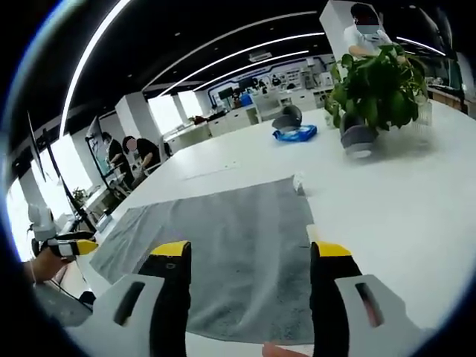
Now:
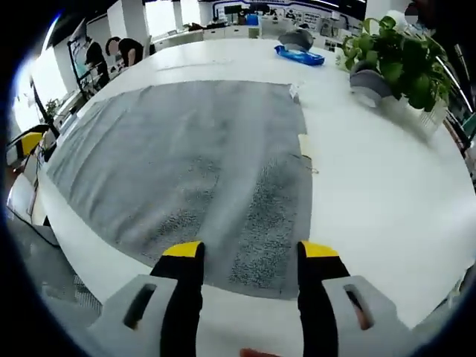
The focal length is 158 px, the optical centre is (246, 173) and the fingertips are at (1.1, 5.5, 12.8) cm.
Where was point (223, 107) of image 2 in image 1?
[245, 218]
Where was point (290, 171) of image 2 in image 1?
[303, 259]
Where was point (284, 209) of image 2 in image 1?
[302, 287]
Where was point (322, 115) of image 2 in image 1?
[324, 197]
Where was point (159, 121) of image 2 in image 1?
[196, 236]
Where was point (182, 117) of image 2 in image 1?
[215, 233]
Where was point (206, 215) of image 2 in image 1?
[248, 301]
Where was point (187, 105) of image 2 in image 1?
[216, 219]
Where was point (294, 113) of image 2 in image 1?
[300, 206]
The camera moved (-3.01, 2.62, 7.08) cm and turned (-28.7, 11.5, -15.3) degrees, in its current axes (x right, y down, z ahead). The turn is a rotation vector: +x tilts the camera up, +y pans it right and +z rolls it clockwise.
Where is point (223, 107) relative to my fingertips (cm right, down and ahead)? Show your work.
Match in image 1: (245, 218)
Lens distortion: too large to triangulate
Depth by eye: about 22.7 cm
Right of the camera: about -3.5 cm
Down from the camera: about -10.3 cm
From the fingertips = (right, down, depth) - fingertips = (-3.5, -10.3, 22.7) - (1.1, 5.5, 12.8) = (-4.6, -15.8, 9.9) cm
Would closing now pinch that exact spot? no
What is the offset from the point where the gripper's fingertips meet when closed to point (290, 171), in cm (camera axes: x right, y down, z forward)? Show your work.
Match in image 1: (303, 259)
Lens distortion: too large to triangulate
Depth by eye: about 16.0 cm
Right of the camera: about 4.6 cm
Down from the camera: about -0.3 cm
From the fingertips = (right, down, depth) - fingertips = (4.6, -0.3, 16.0) - (1.1, 5.5, 12.8) = (3.5, -5.8, 3.2) cm
Would closing now pinch that exact spot? no
